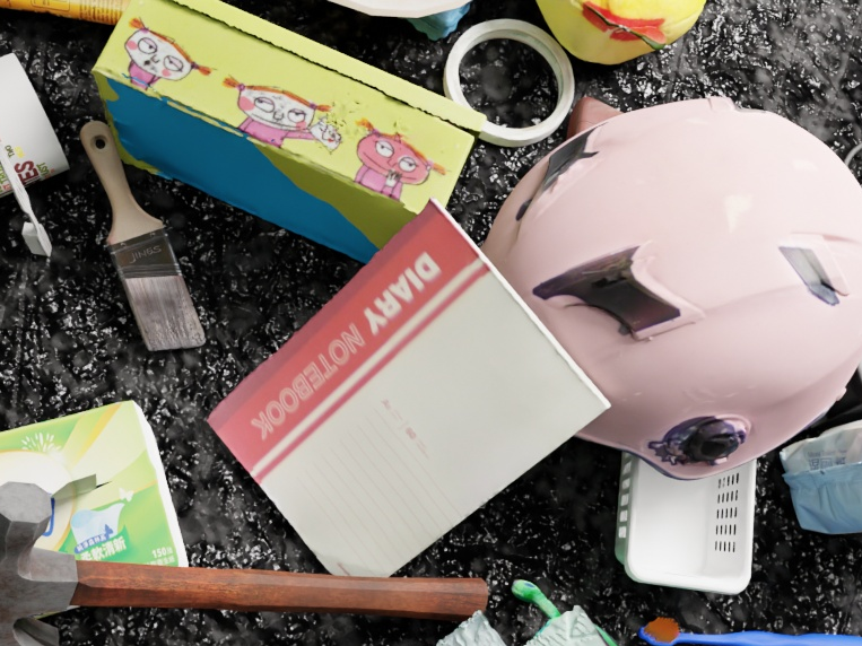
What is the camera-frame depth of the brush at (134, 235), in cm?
65.0
